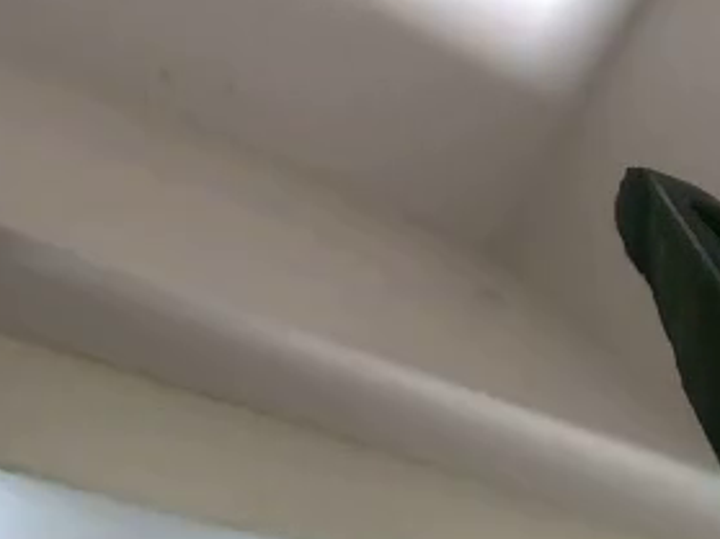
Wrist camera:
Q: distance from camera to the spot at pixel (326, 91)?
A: approx. 28.7 cm
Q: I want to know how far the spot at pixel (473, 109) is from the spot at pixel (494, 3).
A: approx. 3.7 cm
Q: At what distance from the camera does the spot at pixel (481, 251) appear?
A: approx. 32.5 cm
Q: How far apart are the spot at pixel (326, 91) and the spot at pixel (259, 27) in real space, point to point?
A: approx. 3.3 cm
